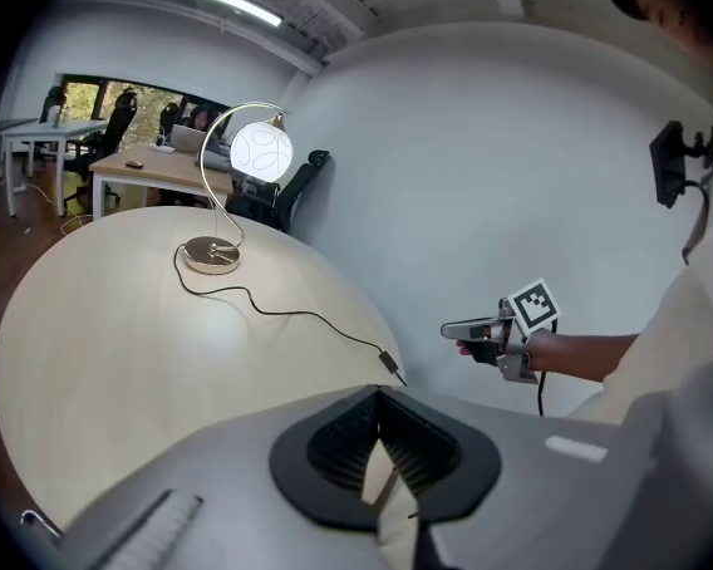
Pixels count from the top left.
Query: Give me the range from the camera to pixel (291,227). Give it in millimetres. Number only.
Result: 1801
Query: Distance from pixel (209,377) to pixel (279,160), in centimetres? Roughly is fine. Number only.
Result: 42
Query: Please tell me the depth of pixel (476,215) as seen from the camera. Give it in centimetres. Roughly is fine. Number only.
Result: 73
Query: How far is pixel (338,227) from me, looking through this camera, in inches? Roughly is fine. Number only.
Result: 53
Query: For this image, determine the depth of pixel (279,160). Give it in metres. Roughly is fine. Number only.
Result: 0.34
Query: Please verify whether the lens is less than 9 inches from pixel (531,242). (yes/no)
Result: no
